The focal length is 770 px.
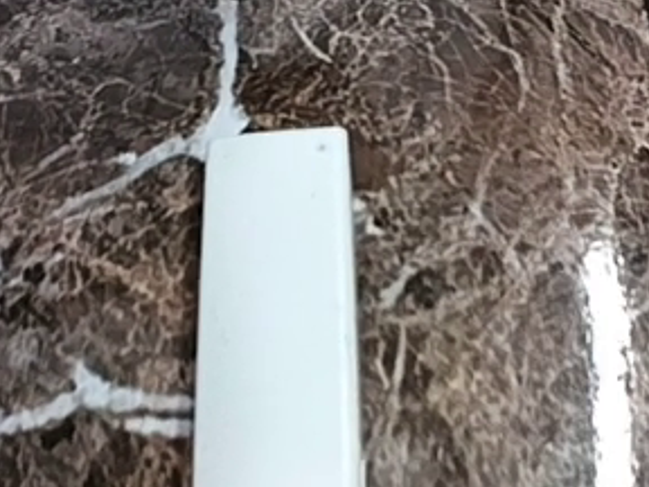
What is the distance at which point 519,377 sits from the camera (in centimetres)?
15.3

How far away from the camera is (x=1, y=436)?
157 mm

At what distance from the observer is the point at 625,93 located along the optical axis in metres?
0.181

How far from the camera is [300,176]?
14.8cm

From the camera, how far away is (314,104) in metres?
0.187

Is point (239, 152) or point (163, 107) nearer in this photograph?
point (239, 152)

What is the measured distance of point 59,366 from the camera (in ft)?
0.535

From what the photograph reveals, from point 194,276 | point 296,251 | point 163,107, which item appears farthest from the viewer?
point 163,107

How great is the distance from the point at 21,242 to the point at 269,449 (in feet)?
0.295

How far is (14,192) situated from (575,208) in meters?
0.136

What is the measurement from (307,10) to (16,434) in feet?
0.425

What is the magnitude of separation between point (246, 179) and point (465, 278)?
0.169 ft

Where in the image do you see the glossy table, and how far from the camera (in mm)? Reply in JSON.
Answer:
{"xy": [611, 348], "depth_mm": 154}

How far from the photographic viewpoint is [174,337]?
0.164 m

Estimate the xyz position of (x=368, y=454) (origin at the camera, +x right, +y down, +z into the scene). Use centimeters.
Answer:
(0.9, 4.2, 14.9)

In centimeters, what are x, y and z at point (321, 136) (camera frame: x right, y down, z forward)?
(-0.1, -2.1, 15.2)

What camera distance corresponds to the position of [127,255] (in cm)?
17.4

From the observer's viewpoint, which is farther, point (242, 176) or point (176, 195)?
point (176, 195)
